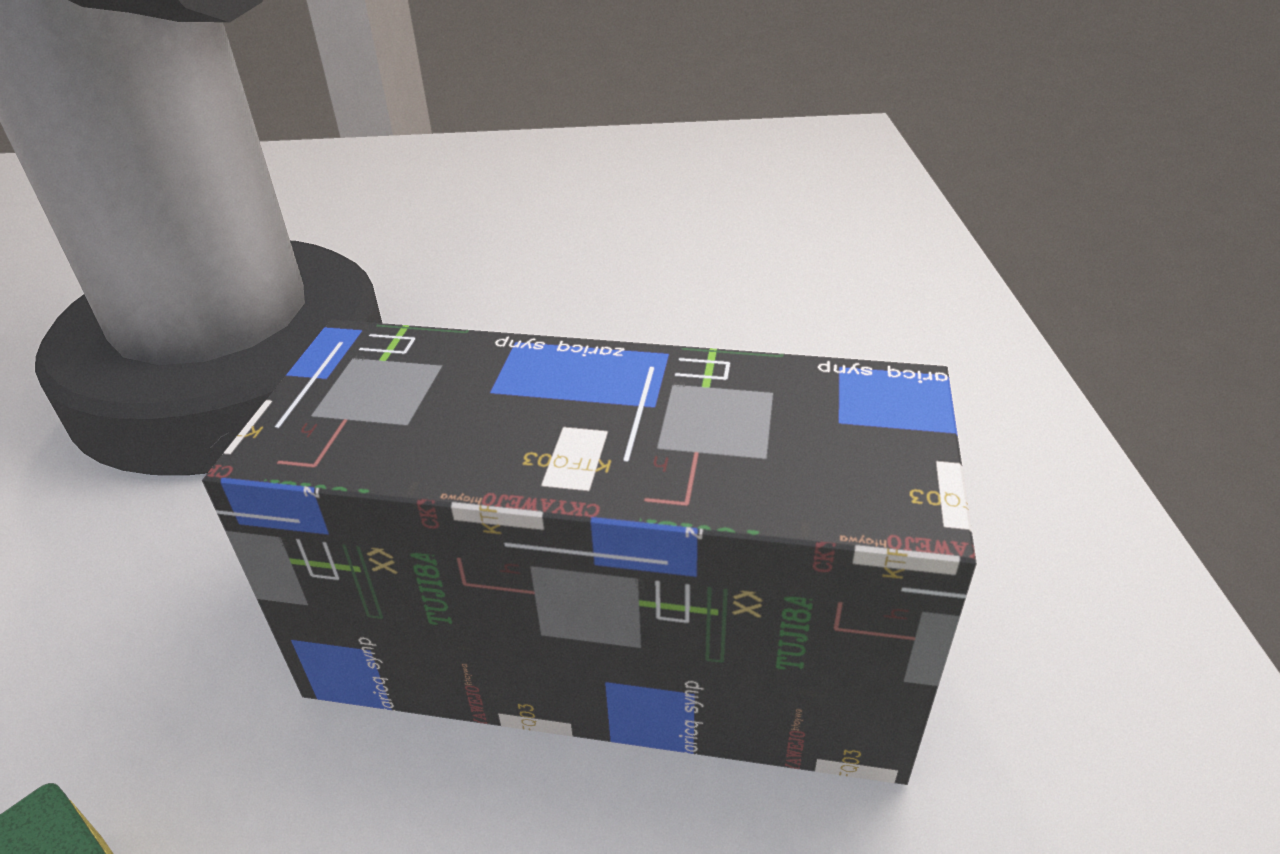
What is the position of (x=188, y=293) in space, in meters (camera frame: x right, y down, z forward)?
(-0.161, -0.048, 0.320)

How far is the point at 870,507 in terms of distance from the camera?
19.3cm

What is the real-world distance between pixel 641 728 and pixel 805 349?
20.3 cm

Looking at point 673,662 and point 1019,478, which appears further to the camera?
point 1019,478

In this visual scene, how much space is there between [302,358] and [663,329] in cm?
19.6

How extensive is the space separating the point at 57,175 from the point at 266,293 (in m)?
0.07

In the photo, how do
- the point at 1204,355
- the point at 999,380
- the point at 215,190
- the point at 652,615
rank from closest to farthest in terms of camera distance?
1. the point at 652,615
2. the point at 215,190
3. the point at 999,380
4. the point at 1204,355

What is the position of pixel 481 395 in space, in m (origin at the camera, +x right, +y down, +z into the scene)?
(-0.040, -0.008, 0.228)

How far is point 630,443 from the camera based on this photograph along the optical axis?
212 mm

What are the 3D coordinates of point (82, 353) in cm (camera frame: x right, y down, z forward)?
(-21.4, -2.8, 34.4)

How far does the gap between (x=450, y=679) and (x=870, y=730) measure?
111 millimetres

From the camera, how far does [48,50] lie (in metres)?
0.27

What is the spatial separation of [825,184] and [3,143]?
9.419 feet

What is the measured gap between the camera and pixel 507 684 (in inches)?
9.41

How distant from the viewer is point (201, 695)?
26.5 centimetres

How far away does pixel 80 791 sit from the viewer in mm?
243

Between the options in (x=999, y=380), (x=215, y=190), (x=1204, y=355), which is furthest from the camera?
(x=1204, y=355)

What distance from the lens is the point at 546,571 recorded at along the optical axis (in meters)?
0.21

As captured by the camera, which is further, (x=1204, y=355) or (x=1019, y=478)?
(x=1204, y=355)

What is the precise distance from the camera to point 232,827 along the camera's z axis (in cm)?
23.4

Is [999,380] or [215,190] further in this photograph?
[999,380]

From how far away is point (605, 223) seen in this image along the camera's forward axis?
49.0 cm

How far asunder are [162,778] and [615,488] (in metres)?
0.16
